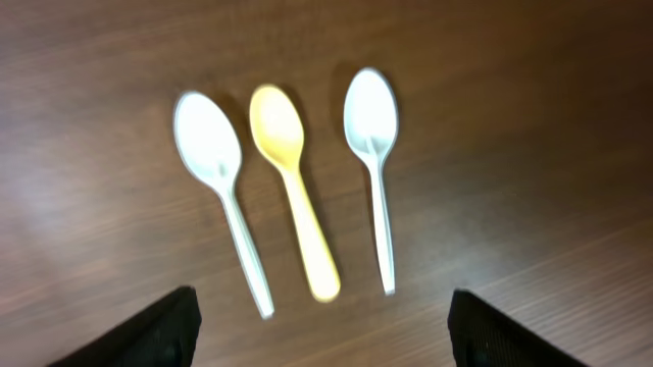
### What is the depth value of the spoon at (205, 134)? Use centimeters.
21.4

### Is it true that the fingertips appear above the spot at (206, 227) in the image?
no

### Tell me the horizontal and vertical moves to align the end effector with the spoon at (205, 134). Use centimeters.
left by 7.7, then up by 1.1

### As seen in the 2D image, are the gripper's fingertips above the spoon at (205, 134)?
no

